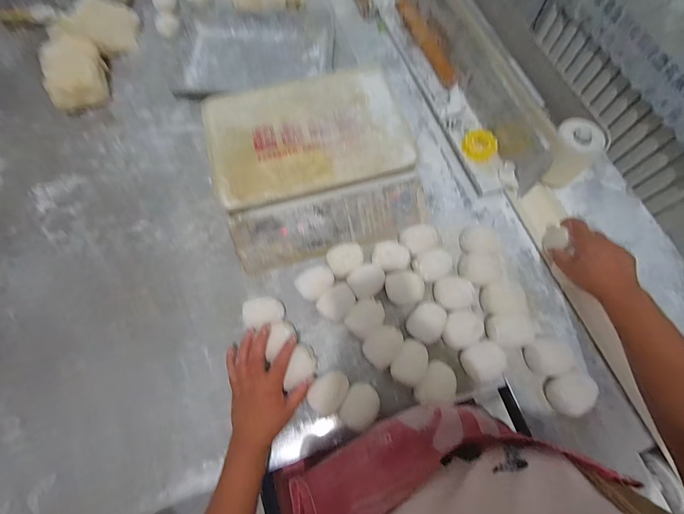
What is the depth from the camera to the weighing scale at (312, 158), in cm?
58.0
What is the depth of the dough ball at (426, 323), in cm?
51.0
